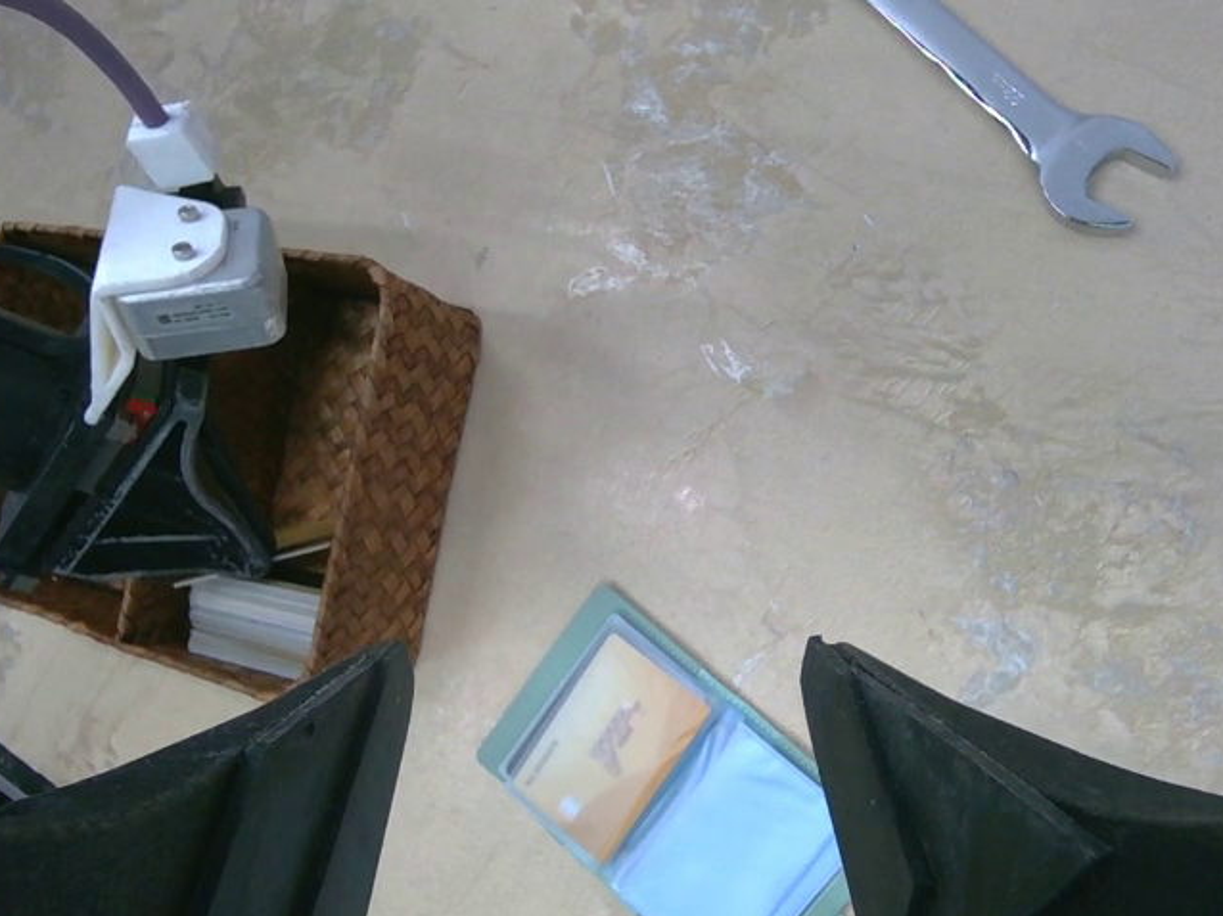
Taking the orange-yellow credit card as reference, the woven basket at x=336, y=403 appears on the left side in the photo.
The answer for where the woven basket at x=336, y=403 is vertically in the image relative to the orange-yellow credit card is up.
